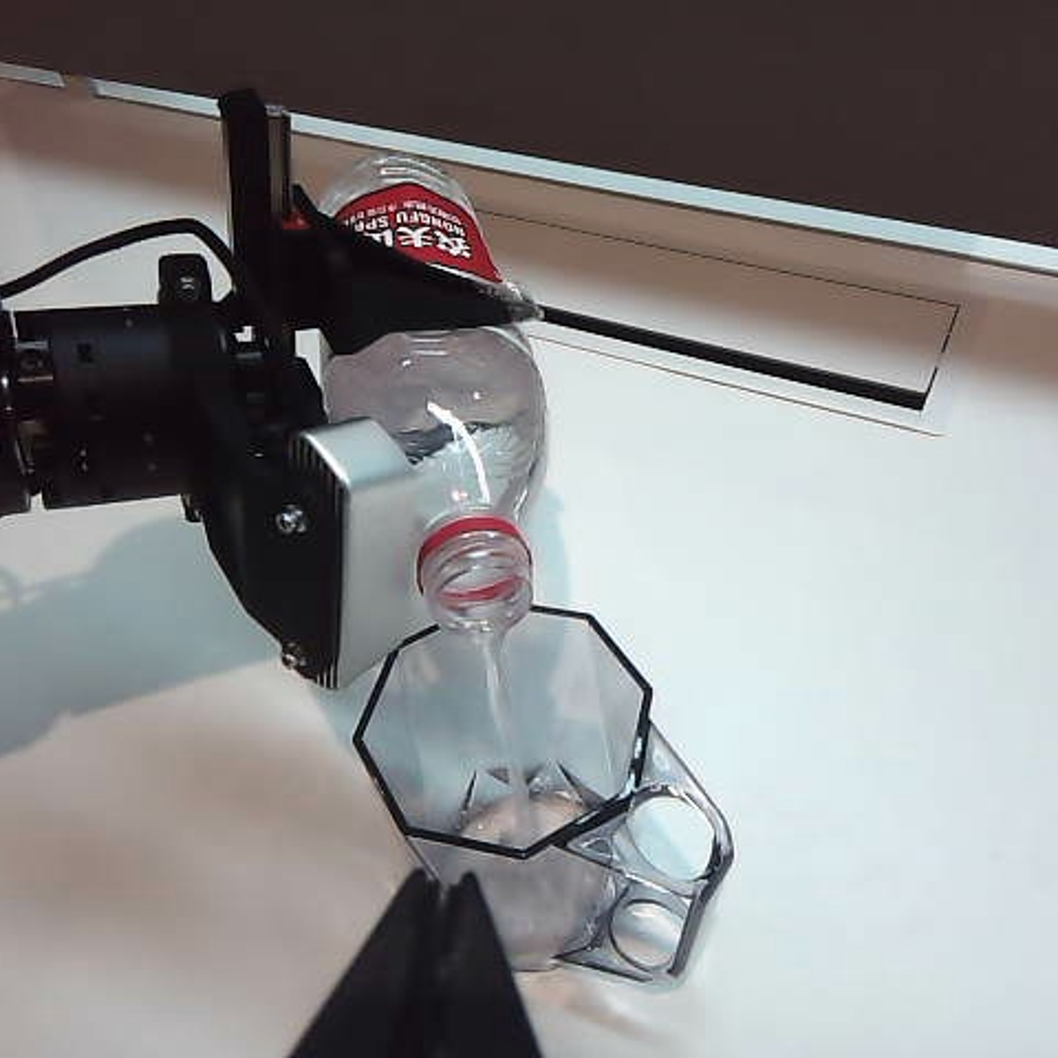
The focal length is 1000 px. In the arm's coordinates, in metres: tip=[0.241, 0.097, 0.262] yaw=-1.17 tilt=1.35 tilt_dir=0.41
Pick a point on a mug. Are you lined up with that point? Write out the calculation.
Mug: pixel (552, 849)
Where the gripper would land, going straight down: below the image
Gap right in the image ≈ 0.006 m
Gap up in the image ≈ 0.079 m
Image right, in the arm's axes = (cos(yaw), sin(yaw)) = (cos(-1.17), sin(-1.17)) = (0.390, -0.921)
Image up, in the arm's axes = (-sin(yaw), cos(yaw)) = (0.921, 0.390)
Move = gap right × image right + gap up × image up = 0.006 × (0.390, -0.921) + 0.079 × (0.921, 0.390) = (0.075, 0.025) m
New position = tip + move = (0.241, 0.097) + (0.075, 0.025) = (0.316, 0.122) m
Length of the move = √(0.075² + 0.025²) = 0.079 m
Lined up (within 0.02 m)? 0.079 ≥ 0.02, so no
